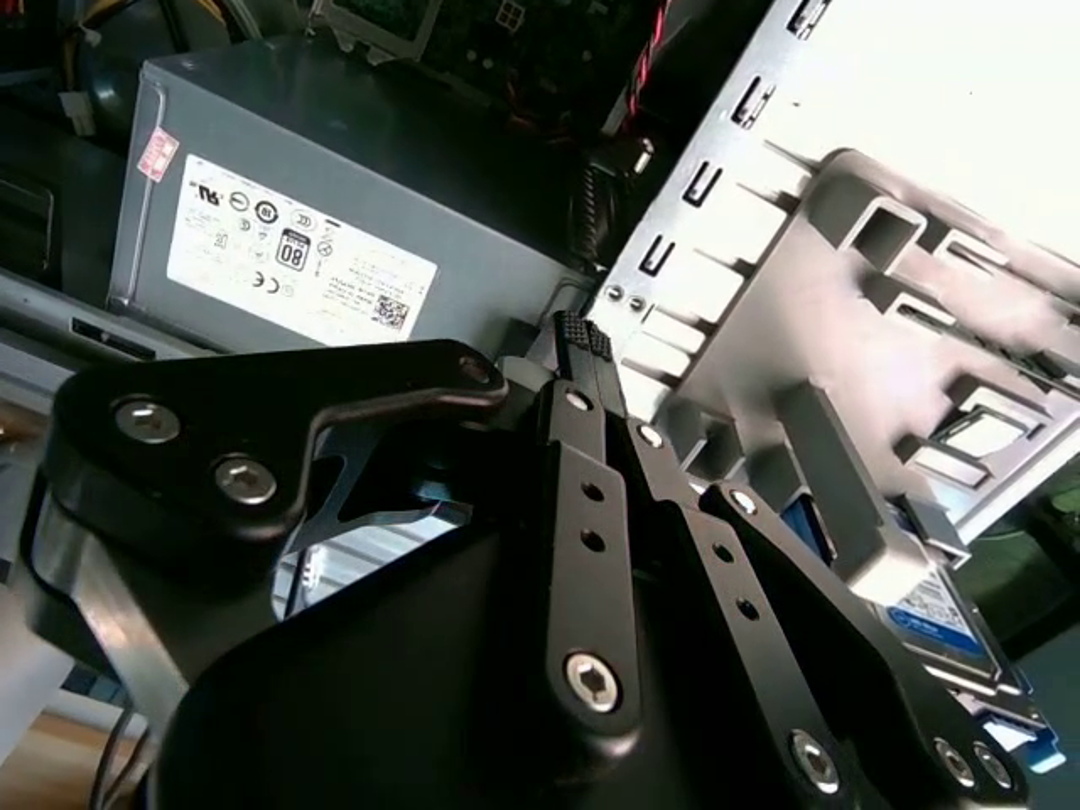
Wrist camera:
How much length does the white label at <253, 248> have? About 0.077 m.
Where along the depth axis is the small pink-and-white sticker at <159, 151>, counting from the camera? About 0.189 m.
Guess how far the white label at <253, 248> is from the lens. About 0.204 m.
